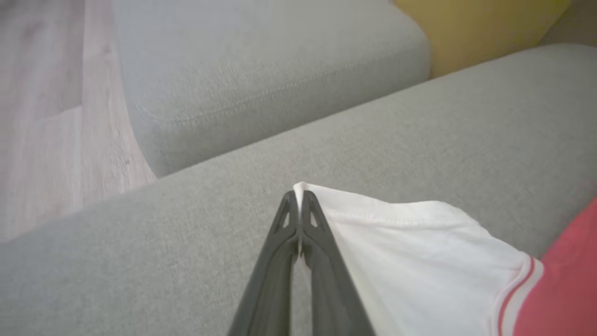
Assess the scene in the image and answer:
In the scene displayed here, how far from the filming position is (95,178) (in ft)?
2.088

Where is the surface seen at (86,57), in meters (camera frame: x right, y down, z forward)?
(-0.905, -0.518, 0.929)

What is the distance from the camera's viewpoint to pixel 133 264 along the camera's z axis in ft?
0.552

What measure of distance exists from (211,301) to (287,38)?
0.370m

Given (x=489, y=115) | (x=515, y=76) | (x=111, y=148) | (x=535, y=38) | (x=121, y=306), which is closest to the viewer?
(x=121, y=306)

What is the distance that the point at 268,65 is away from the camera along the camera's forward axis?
33.5 centimetres

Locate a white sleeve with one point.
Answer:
(410,251)

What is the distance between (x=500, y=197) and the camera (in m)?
0.190

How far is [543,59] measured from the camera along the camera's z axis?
34.4 centimetres

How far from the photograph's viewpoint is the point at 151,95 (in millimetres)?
314

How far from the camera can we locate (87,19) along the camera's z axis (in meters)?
1.107

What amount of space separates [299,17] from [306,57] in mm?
93

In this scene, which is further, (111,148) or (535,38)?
(111,148)

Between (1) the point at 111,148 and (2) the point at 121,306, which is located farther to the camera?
(1) the point at 111,148

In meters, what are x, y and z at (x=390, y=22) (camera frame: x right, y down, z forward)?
(0.174, -0.293, 0.421)

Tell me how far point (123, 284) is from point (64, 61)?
1285 millimetres

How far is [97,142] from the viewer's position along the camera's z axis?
27.68 inches

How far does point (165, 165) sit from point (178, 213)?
0.565ft
